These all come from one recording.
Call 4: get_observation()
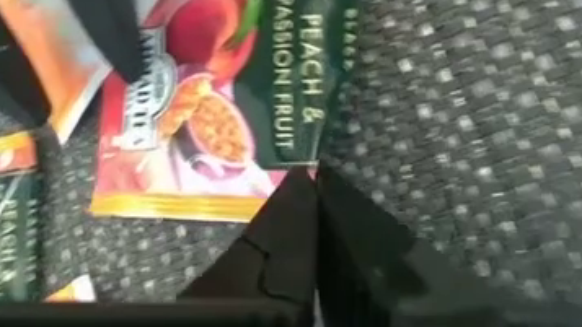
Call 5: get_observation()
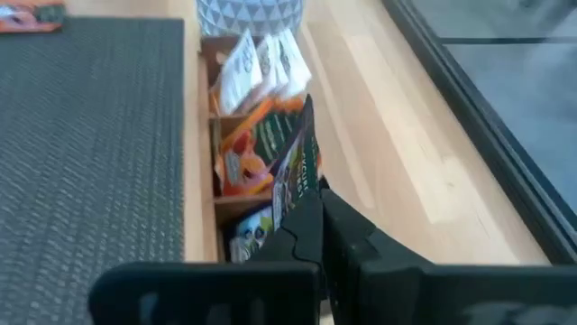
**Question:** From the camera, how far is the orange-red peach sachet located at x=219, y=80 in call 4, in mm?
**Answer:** 122 mm.

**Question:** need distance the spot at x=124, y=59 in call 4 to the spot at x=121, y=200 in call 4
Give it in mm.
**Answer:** About 36 mm apart.

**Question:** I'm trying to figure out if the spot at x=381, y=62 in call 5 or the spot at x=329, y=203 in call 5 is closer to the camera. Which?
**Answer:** The spot at x=329, y=203 in call 5 is in front.

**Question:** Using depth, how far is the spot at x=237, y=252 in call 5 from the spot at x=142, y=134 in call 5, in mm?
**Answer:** About 158 mm apart.

